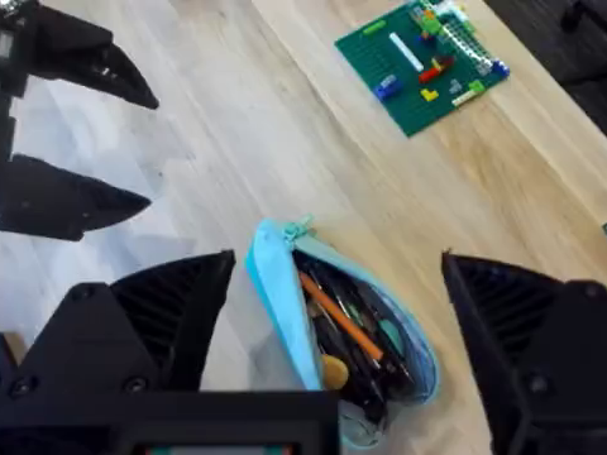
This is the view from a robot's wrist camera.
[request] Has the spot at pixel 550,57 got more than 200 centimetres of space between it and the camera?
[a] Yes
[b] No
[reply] b
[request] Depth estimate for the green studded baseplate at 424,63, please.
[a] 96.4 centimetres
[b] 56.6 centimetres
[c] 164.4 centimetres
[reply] b
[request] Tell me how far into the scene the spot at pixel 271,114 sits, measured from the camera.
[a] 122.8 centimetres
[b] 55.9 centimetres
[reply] b
